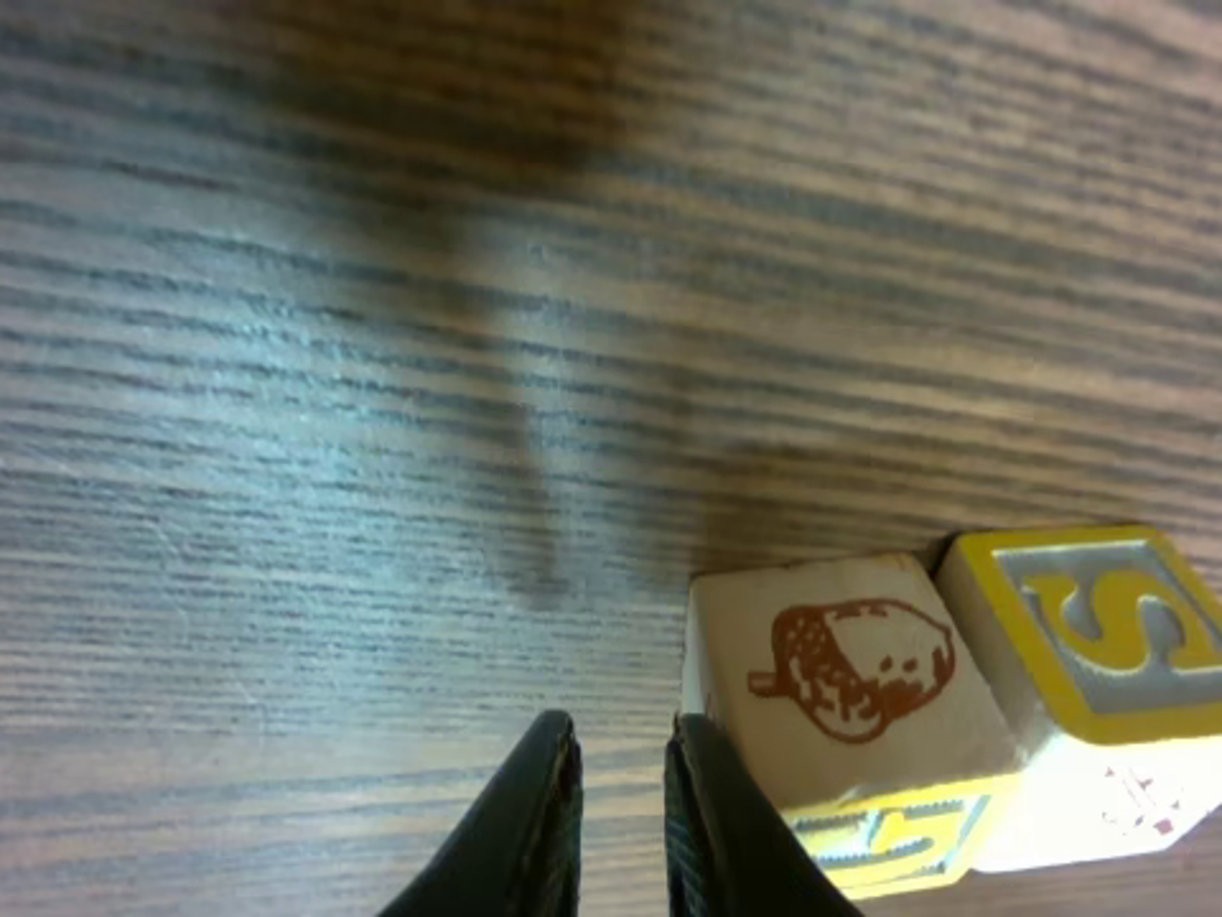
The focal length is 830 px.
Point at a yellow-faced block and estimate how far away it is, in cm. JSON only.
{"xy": [1154, 714], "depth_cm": 8.6}
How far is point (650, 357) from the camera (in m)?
0.08
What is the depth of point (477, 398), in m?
0.08
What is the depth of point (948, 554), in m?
0.10
